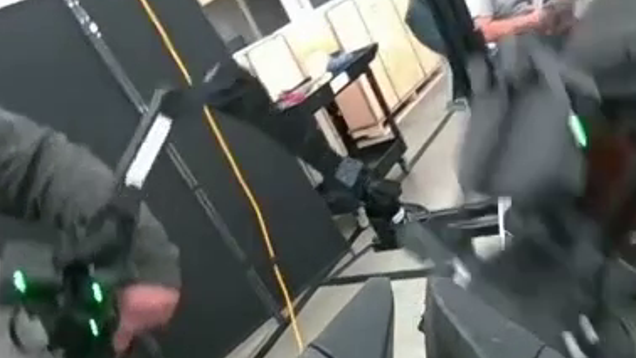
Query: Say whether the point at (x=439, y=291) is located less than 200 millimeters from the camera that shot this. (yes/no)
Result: Yes
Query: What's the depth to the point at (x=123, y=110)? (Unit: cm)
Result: Around 231.0 centimeters
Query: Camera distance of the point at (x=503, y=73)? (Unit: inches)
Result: Around 10.3 inches
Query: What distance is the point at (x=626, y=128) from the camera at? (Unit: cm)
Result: Around 27.1 centimeters
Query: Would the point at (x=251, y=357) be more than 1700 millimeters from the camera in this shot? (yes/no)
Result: Yes
